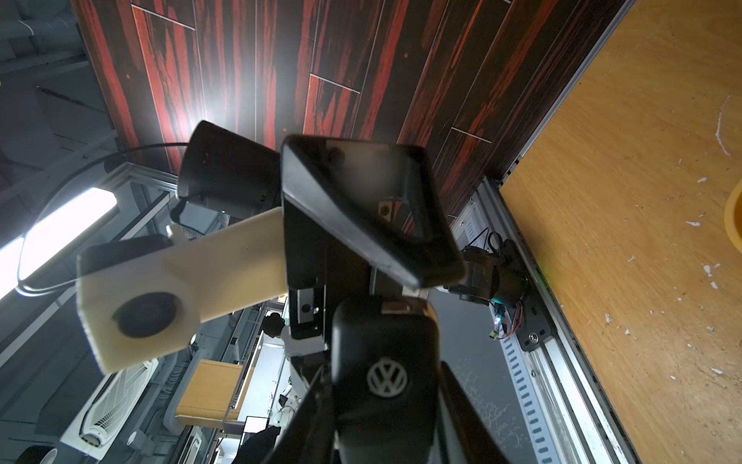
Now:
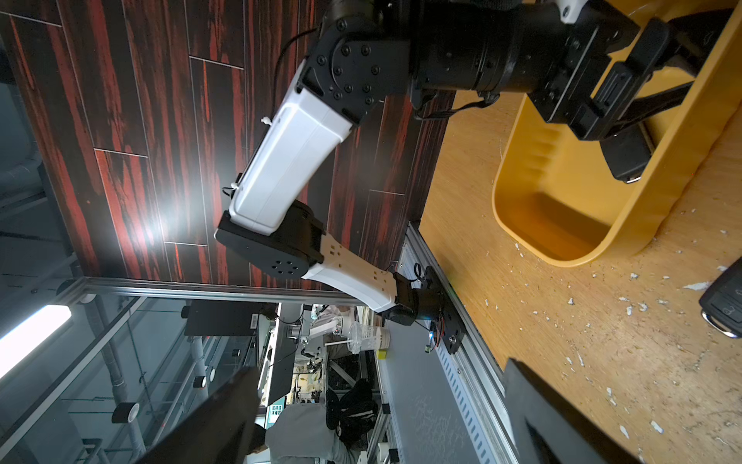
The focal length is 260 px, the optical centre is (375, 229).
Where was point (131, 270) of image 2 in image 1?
[174, 165]
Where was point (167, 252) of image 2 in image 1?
hidden
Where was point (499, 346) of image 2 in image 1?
[616, 377]
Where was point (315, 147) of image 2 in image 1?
moved
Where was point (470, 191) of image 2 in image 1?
[620, 165]
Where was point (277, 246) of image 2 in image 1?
moved
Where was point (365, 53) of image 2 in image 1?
moved
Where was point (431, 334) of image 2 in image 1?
[499, 319]
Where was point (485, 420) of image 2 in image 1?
[563, 441]
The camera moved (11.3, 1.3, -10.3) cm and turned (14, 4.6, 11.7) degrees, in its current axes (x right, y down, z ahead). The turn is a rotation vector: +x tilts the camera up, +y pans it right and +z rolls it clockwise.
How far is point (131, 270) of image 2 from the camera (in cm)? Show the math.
Match in image 1: (174, 165)
Lens distortion: small
Without the rotation = (174, 165) rotated by (-14, -4.6, -11.7) degrees = (138, 274)
Disparity in x = 138 - 131 = 7 px, too small to triangulate
Depth by eye ≈ 76.9 cm
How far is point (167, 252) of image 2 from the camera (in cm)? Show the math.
Match in image 1: hidden, so can't triangulate
Depth by eye ≈ 76.1 cm
